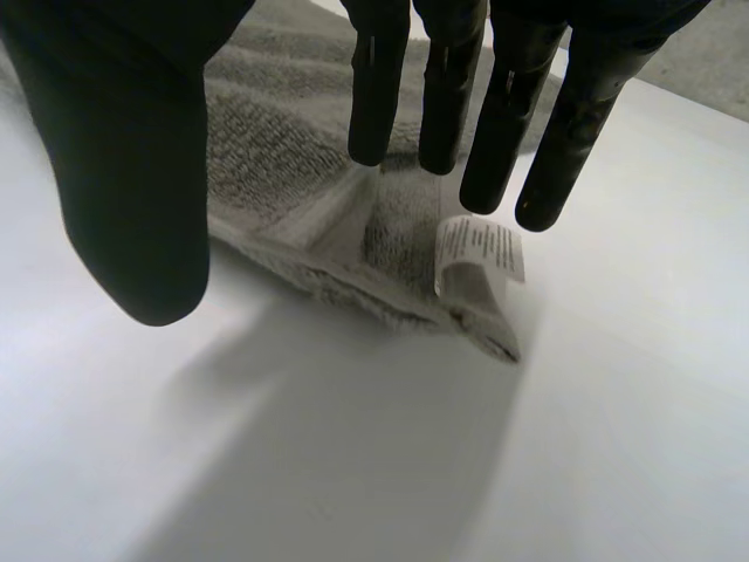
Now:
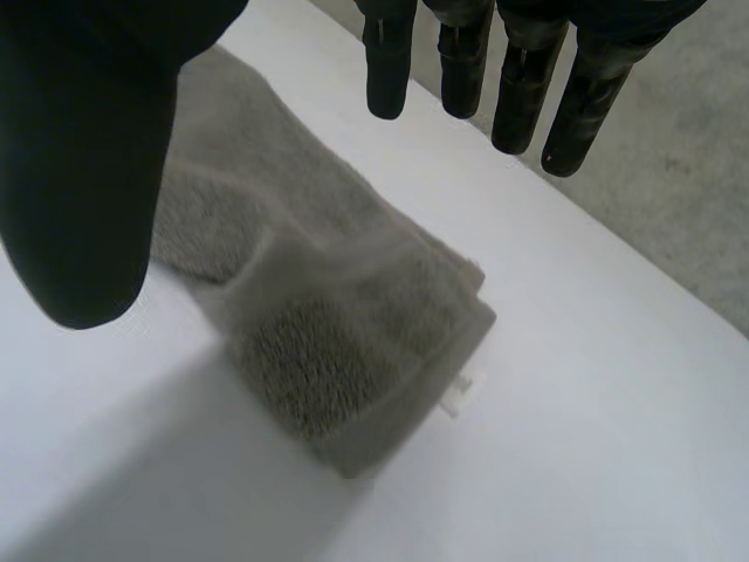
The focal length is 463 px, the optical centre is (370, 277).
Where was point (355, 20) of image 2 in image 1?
out of view
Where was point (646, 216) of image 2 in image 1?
[708, 63]
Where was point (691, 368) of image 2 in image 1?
out of view
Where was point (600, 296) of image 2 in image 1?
[676, 151]
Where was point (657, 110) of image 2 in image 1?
out of view
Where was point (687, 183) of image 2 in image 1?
out of view
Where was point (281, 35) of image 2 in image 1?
out of view
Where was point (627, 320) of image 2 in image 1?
[711, 166]
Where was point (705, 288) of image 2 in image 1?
out of view
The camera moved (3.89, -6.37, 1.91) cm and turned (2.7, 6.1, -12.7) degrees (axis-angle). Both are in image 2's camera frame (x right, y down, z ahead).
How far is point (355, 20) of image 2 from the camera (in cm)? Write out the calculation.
Match in image 1: out of view, so can't triangulate
Estimated depth ≈ 68.2 cm
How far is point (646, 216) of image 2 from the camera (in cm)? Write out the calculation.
Match in image 1: (708, 63)
Lens distortion: small
Corrected for the turn = (708, 63) rotated by (-2.7, -6.1, 12.7) degrees = (665, 170)
Parallax in y = 170 - 216 = -46 px
Pixels from centre = 170 - 277 = -107 px
Depth = (focal length * move down - pixels from centre * move ahead) / parallax = (463 * (-6.37) - (-107) * 1.91) / (-46) = (-2949.31 - (-204.37)) / (-46) = -2744.94 / (-46) = 59.7 cm
